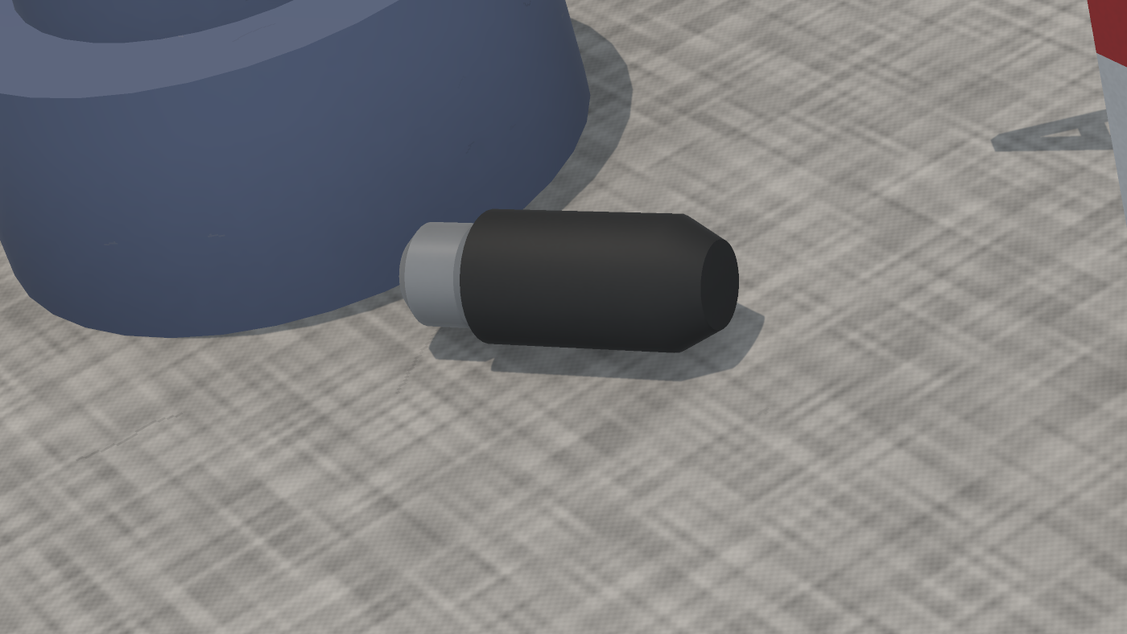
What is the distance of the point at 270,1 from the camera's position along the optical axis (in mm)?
583

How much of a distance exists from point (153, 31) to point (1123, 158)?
0.767 feet

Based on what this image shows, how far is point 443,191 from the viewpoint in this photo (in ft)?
1.68

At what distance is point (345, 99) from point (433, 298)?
0.04m

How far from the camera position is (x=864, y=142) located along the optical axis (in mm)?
515

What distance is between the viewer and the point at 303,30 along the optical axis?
1.617 ft

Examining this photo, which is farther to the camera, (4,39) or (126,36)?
(126,36)

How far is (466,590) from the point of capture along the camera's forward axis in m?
0.44

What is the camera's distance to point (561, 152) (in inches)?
20.98

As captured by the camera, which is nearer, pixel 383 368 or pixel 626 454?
pixel 626 454

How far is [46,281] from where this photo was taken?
529 mm

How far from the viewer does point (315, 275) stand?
0.51 meters

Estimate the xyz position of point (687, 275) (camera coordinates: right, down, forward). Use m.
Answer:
(0.019, -0.006, 0.463)

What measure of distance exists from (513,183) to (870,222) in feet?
0.21

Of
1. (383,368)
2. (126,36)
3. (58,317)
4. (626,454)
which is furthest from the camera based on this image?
(126,36)

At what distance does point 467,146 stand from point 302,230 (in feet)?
0.10

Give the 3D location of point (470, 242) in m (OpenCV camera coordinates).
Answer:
(-0.015, -0.012, 0.479)

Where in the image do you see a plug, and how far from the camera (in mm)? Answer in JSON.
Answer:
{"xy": [573, 279], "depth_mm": 469}
